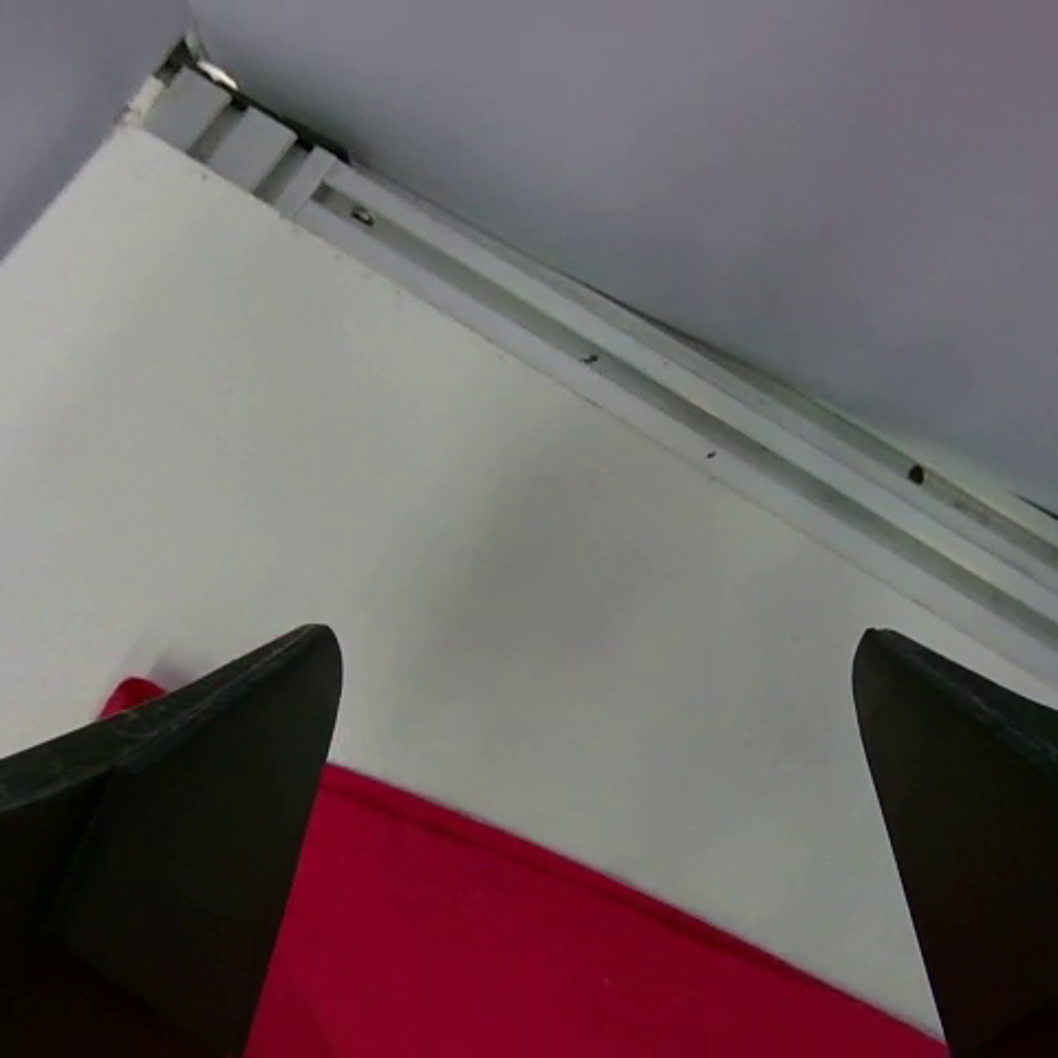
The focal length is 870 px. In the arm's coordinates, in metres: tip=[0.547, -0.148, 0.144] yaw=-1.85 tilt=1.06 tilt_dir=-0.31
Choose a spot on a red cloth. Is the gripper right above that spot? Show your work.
Red cloth: pixel (437, 937)
Going straight down, the gripper lands at: (562, 661)
Offset right in the picture: about -0.037 m
Offset up in the picture: about -0.082 m
Picture right, in the arm's axes = (cos(yaw), sin(yaw)) = (cos(-1.85), sin(-1.85)) = (-0.276, -0.961)
Picture up, in the arm's axes = (-sin(yaw), cos(yaw)) = (0.961, -0.276)
Move = offset right * picture right + offset up * picture up = -0.037 * (-0.276, -0.961) + (-0.082) * (0.961, -0.276) = (-0.069, 0.058) m
Target = tip + move = (0.547, -0.148) + (-0.069, 0.058) = (0.478, -0.090) m
Length of the move = sqrt((-0.069)^2 + 0.058^2) = 0.090 m
Lined up (within 0.02 m)? 0.090 >= 0.02, so no
